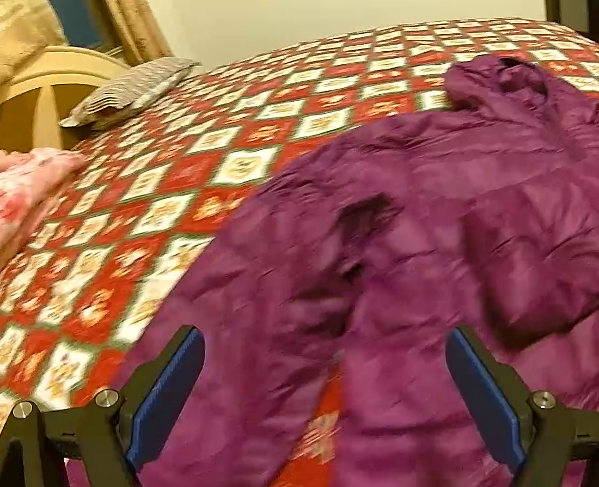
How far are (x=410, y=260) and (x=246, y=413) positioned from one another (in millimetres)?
145

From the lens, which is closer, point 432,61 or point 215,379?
point 215,379

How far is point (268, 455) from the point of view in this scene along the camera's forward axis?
16.5 cm

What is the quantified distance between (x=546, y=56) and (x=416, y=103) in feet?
1.367

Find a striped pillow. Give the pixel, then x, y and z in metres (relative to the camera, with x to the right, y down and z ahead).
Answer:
(129, 91), at (-0.644, -0.559, 1.044)

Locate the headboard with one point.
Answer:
(31, 99)

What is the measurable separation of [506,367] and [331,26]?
211.7 centimetres

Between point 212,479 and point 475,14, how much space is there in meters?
2.305

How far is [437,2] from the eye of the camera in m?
1.490

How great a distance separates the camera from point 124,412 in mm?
65

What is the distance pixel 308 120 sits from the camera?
50.4 cm

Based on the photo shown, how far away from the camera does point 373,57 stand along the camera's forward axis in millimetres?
706

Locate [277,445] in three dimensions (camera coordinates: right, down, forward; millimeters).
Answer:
(-14, 117, 169)

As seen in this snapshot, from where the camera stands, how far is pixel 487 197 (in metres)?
0.233

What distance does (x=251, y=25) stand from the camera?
1.752 m

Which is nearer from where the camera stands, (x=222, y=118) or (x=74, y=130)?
(x=222, y=118)

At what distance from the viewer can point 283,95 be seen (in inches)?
25.04

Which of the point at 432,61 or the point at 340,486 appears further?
the point at 432,61

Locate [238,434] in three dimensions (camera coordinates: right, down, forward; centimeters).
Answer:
(-3.8, 11.5, 17.6)
